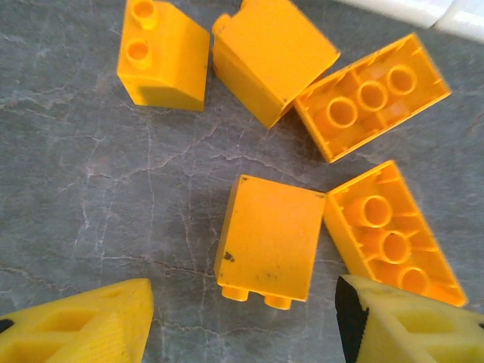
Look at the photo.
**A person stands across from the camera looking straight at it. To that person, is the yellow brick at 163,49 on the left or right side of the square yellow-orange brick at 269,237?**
right

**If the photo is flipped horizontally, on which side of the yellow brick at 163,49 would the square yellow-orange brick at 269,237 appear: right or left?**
left

